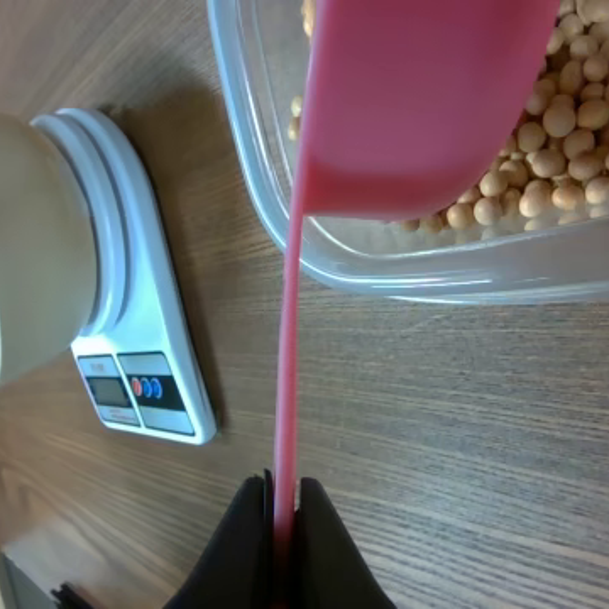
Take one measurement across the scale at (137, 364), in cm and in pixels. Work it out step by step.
Physical size ≈ 21.1 cm
Edges: (68, 108), (156, 435)
Size in the image = √((156 - 68)² + (435 - 108)²) = 339 px
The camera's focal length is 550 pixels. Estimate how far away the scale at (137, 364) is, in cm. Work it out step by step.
Depth = focal length · physical size / size in the image = 550 · 21.1 / 339 = 34.2 cm
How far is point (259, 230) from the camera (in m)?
0.263
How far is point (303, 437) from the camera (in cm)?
27.3
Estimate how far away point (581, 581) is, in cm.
18.1
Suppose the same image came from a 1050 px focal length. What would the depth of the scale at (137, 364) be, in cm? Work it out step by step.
Depth = focal length · physical size / size in the image = 1050 · 21.1 / 339 = 65.4 cm
